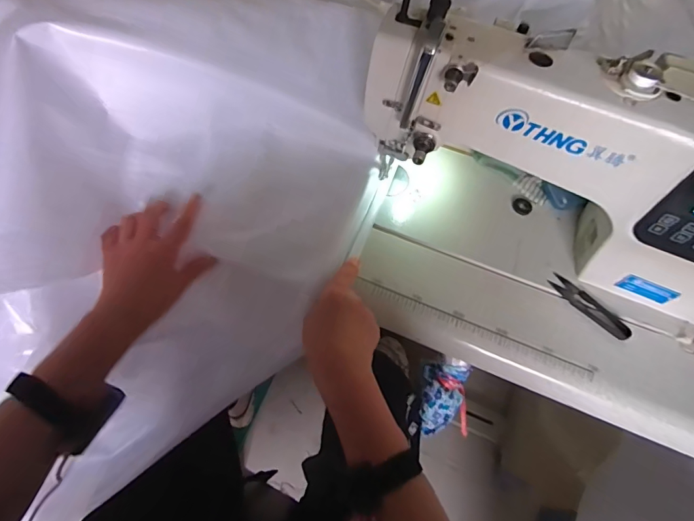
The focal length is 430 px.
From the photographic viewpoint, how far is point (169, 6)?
45.1 cm

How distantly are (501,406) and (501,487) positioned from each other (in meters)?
0.19

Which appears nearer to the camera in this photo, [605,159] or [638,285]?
[605,159]

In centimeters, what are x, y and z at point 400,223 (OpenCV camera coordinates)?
(6.8, -5.1, 58.1)

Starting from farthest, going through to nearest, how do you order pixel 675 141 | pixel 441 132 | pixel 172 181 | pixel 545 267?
1. pixel 545 267
2. pixel 172 181
3. pixel 441 132
4. pixel 675 141

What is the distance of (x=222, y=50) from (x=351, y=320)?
1.168ft

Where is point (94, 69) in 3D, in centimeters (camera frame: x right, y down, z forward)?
(-27.1, -20.5, 42.1)

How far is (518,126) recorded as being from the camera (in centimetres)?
42.3

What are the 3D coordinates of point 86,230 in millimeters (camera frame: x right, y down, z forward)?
(-295, -34, 454)

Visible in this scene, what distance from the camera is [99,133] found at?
1.465 feet

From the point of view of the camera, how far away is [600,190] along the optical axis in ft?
1.47

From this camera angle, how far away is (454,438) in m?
1.21

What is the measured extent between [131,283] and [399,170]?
1.263 ft

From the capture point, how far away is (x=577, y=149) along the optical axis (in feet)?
1.38

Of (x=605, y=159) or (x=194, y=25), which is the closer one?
(x=605, y=159)

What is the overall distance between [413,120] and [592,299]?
31.7 centimetres

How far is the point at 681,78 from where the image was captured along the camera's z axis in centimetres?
41.3

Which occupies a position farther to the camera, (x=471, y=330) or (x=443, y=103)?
(x=471, y=330)

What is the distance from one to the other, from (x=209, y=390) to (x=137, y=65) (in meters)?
0.39

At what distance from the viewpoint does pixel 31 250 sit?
405 mm

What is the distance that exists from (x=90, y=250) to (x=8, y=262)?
3.29 inches

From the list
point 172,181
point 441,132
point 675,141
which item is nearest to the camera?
point 675,141

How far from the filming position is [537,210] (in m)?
0.61
